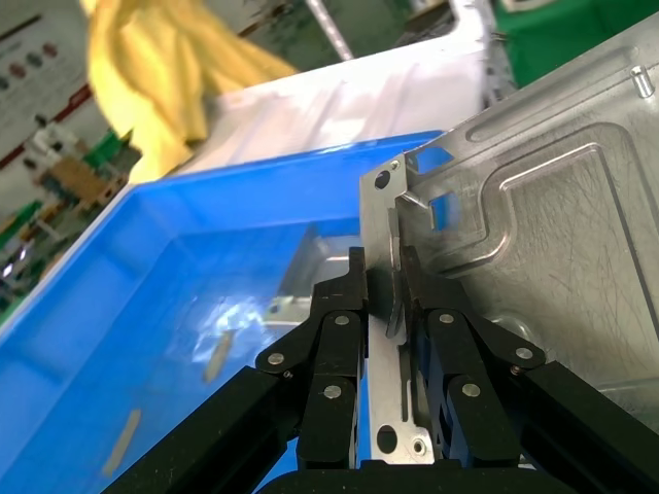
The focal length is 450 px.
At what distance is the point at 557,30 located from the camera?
1.19m

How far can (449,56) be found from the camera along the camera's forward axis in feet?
1.84

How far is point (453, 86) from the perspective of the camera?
506 millimetres

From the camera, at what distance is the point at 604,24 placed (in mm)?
1149

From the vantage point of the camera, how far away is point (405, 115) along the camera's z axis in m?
0.52

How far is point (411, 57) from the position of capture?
0.61 m

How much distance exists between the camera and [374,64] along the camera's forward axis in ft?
2.12
